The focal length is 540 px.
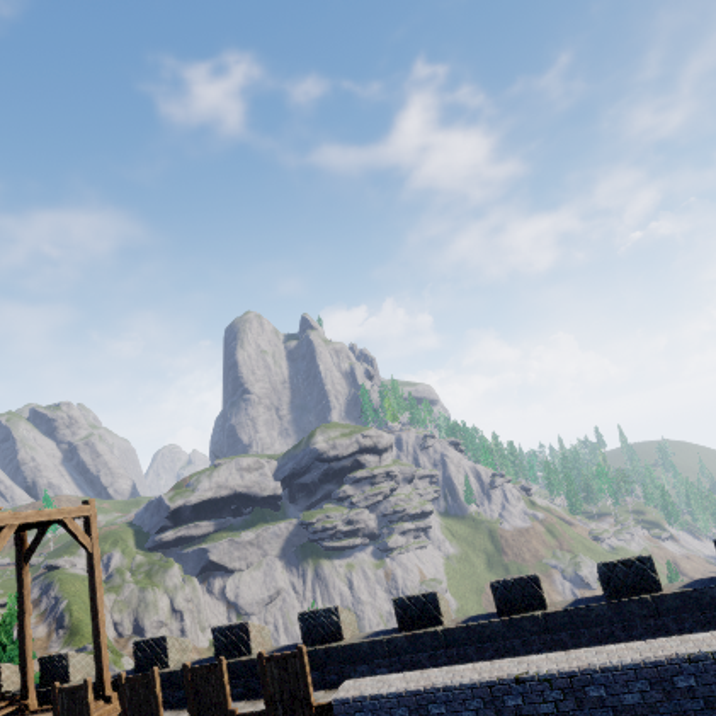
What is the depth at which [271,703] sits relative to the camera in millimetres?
12293

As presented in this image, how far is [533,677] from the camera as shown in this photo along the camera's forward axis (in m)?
10.4

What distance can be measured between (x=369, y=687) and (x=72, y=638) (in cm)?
6881

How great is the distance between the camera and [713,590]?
13207mm

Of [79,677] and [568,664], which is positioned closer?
[568,664]

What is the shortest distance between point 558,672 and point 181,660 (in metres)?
12.8

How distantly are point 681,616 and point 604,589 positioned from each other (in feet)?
5.73

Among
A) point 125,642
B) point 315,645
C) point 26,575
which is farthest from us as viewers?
point 125,642

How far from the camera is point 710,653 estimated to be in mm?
9577

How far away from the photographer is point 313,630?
16.1 metres

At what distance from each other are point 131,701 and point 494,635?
925 cm

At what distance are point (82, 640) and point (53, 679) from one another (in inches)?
2194

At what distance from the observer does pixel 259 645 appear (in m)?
17.0

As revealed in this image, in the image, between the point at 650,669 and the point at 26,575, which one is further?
the point at 26,575

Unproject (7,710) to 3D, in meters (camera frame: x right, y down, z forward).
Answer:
(-10.70, 10.76, 16.73)

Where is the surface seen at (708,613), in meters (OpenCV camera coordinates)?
(8.49, 6.19, 13.17)

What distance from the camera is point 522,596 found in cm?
1461

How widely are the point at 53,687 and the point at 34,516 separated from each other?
4606 millimetres

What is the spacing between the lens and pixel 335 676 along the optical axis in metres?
15.4

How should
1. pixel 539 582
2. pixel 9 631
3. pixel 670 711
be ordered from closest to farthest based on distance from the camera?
pixel 670 711 < pixel 539 582 < pixel 9 631

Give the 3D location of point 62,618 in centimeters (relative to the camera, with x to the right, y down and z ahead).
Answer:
(-3705, 3263, 6852)

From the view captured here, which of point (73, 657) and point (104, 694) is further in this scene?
point (73, 657)

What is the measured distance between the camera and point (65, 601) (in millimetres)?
71268
